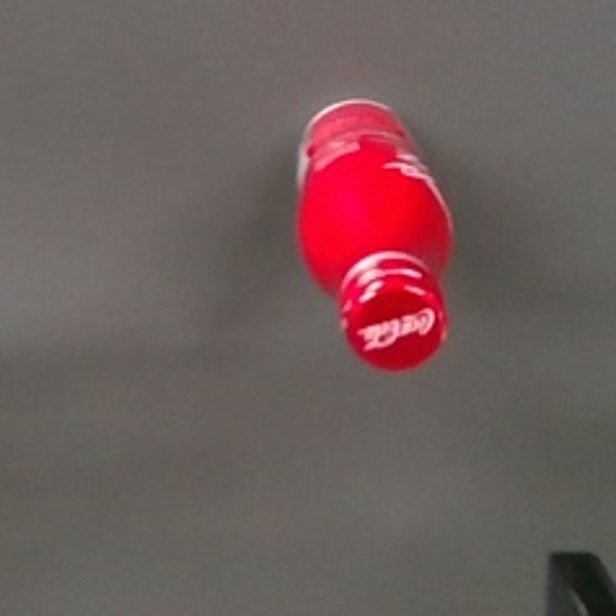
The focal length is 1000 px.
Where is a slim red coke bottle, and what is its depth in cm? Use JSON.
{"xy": [376, 229], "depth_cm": 29.8}
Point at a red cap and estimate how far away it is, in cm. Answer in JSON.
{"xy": [392, 311], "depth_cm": 26.2}
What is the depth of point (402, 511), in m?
0.503
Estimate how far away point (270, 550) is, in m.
0.508
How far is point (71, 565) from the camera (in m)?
0.509
